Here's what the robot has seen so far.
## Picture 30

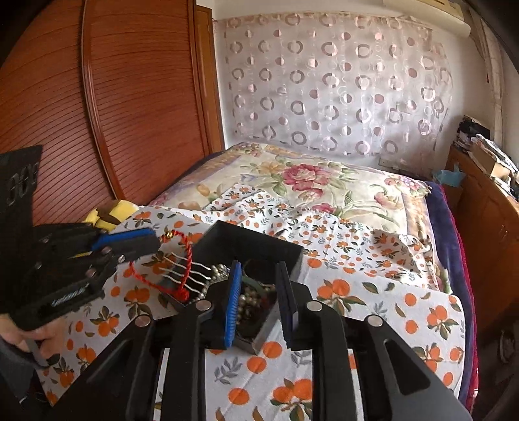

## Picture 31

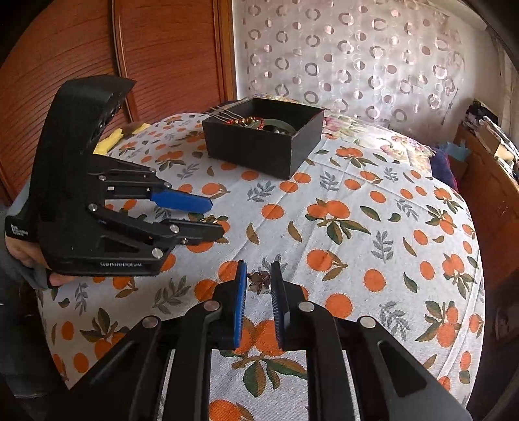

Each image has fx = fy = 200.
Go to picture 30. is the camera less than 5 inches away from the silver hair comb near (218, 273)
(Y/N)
N
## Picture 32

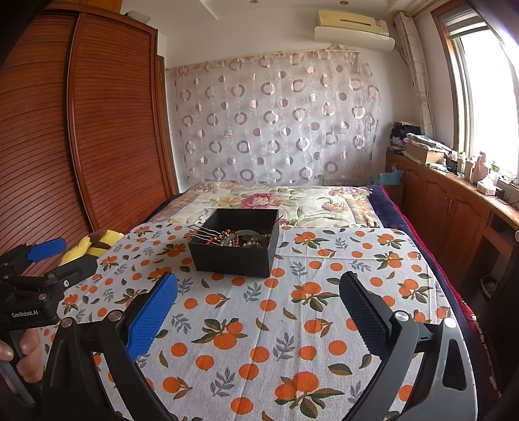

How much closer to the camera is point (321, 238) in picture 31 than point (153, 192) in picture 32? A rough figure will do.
41 inches
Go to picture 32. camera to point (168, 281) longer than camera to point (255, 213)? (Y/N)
N
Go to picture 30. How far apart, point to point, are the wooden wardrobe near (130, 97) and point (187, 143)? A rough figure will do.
about 19 inches
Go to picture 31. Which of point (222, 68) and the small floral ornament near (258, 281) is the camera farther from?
point (222, 68)
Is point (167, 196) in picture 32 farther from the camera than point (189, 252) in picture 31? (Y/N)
Y
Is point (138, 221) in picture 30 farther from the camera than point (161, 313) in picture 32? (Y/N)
Y
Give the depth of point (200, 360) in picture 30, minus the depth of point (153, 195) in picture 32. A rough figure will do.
-46 inches
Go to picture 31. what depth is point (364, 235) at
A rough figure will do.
about 7 inches
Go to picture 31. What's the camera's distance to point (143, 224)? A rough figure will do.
about 5 inches
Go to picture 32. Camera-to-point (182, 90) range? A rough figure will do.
about 73 inches
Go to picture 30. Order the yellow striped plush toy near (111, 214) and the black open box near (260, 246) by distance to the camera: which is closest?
the black open box
